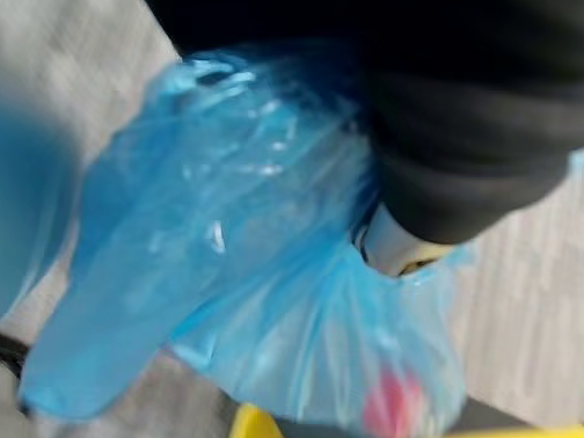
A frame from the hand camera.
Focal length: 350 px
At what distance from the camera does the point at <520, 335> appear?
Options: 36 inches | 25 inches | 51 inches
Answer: 36 inches
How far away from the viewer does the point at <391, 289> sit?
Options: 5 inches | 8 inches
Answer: 5 inches
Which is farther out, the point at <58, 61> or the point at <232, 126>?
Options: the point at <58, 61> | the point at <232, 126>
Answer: the point at <58, 61>
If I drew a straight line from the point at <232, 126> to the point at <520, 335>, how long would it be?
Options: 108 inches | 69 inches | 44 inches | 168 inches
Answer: 44 inches
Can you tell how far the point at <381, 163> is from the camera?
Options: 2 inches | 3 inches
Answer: 3 inches
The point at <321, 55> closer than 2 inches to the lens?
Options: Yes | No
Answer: No
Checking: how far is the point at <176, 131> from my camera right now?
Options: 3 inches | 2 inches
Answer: 3 inches
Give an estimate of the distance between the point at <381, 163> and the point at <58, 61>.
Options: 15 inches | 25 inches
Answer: 25 inches
